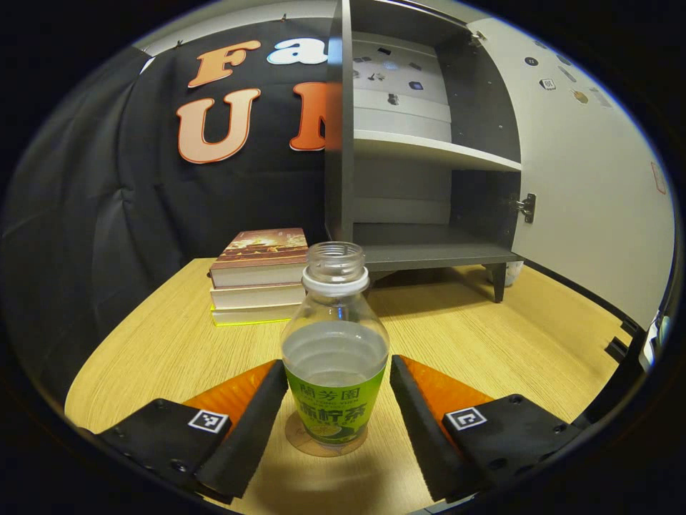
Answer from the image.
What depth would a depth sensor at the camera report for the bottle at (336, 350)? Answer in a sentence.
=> I'd estimate 4.2 in.
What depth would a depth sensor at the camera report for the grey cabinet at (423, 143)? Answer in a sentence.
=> I'd estimate 10.9 in.
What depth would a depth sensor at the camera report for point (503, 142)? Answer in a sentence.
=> I'd estimate 13.8 in.
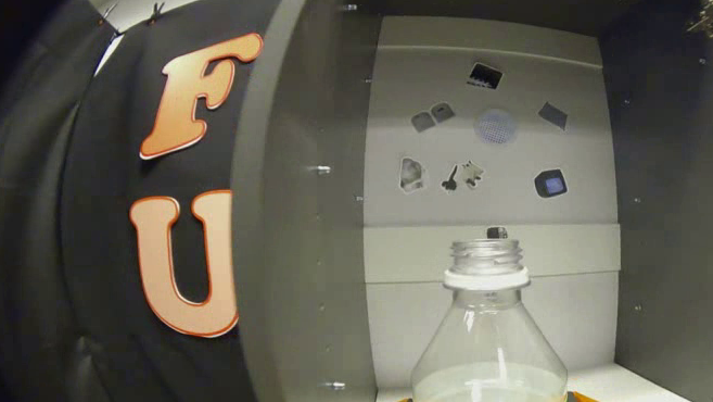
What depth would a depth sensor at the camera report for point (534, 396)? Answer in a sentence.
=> I'd estimate 3.4 in.
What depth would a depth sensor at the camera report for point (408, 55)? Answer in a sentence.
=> I'd estimate 18.9 in.
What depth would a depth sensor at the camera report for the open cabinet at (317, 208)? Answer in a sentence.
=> I'd estimate 9.5 in.
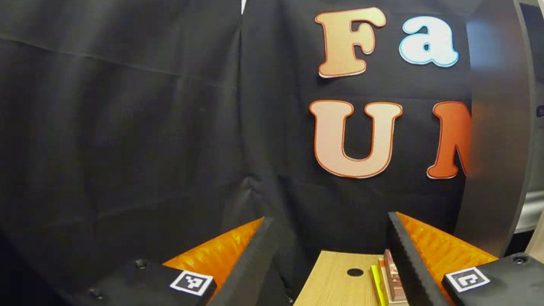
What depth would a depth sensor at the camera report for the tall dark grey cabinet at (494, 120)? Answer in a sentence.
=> I'd estimate 16.1 in.
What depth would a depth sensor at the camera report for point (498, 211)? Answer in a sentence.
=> I'd estimate 14.4 in.
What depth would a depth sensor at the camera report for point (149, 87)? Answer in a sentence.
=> I'd estimate 21.7 in.
